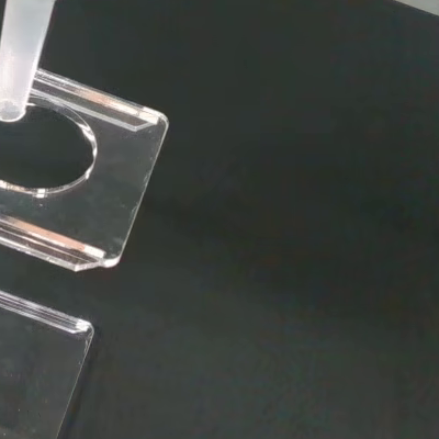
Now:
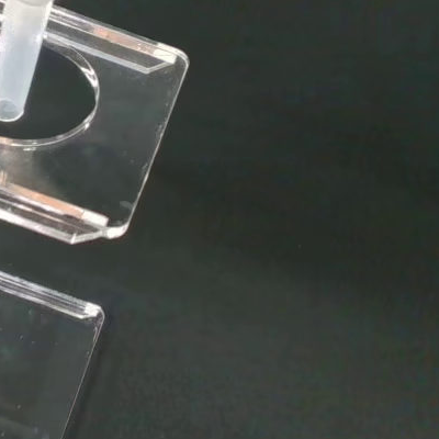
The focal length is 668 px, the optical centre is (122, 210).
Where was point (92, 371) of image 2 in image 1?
[83, 379]
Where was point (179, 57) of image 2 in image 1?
[160, 119]
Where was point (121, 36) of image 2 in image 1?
[112, 101]
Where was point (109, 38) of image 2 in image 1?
[103, 103]
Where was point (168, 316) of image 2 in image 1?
[151, 331]
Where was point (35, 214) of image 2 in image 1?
[46, 247]
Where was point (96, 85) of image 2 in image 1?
[93, 140]
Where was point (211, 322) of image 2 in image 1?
[189, 336]
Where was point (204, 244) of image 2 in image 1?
[184, 266]
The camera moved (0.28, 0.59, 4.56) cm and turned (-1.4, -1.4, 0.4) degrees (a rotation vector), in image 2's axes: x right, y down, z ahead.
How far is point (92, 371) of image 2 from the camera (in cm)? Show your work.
Same point in image 1: (83, 379)
Lens distortion: small
With the camera's turn undone = (83, 379) rotated by (1.4, 1.4, -0.4) degrees = (101, 362)
Shift in x = 101 - 92 = 9 px, too small to triangulate
Depth: about 33.9 cm
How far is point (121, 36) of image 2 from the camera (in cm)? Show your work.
Same point in image 1: (112, 101)
Lens distortion: small
With the camera's turn undone = (112, 101) rotated by (1.4, 1.4, -0.4) degrees = (127, 84)
Shift in y = 84 - 36 = 48 px
Pixels from centre = 84 - 210 = -126 px
Depth = (focal length * move down - pixels from centre * move ahead) / shift = (668 * 0.59 - (-126) * 4.56) / 48 = (394.12 - (-574.56)) / 48 = 968.68 / 48 = 20.2 cm
